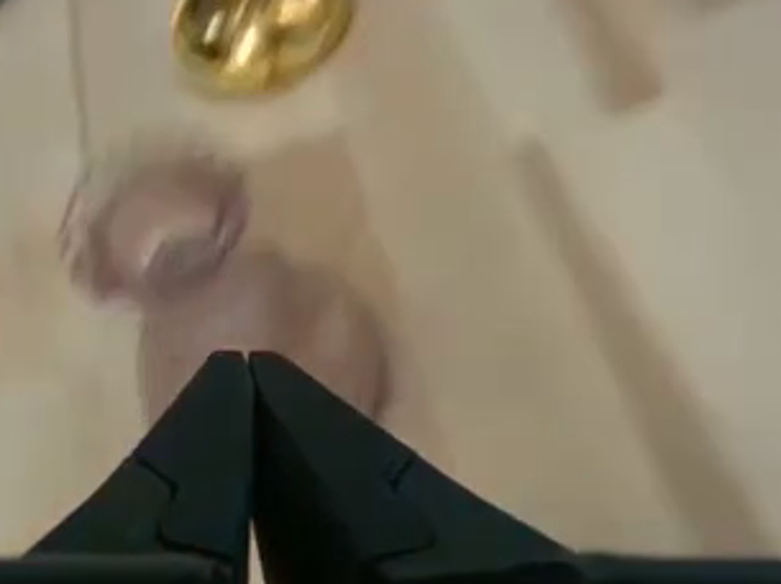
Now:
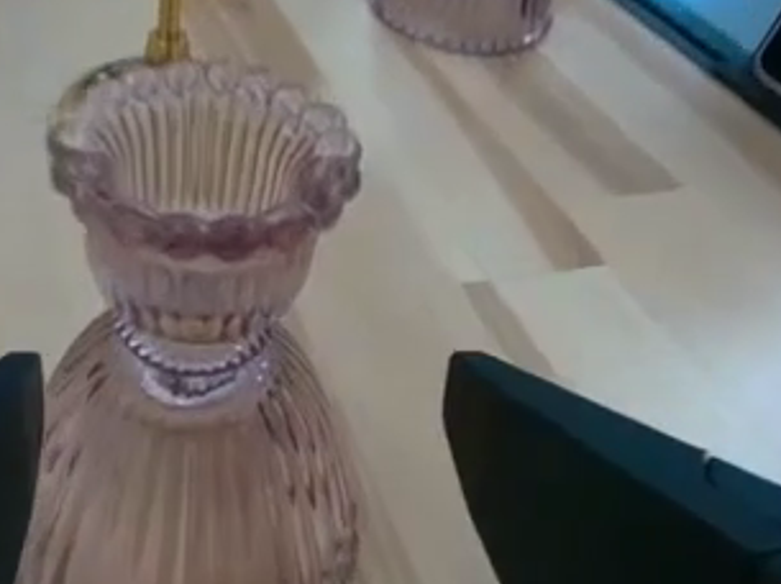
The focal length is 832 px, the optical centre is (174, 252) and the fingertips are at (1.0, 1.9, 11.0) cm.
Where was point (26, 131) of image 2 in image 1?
[151, 45]
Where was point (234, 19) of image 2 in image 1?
out of view
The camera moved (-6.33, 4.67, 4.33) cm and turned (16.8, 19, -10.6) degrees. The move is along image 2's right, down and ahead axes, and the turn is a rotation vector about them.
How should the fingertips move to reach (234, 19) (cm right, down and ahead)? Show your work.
Same point in image 1: out of view, so can't triangulate
Depth ≈ 32.9 cm
Right of the camera = (x − centre x) × depth ÷ focal length = (234 − 174) × 32.9 ÷ 832 = 2.4 cm
Down from the camera = (y − centre y) × depth ÷ focal length = (19 − 252) × 32.9 ÷ 832 = -9.2 cm
From the fingertips = (right, down, depth) − fingertips = (2.4, -9.2, 32.9) − (1.0, 1.9, 11.0) = (1.4, -11.1, 21.9) cm
Between the fingers? no
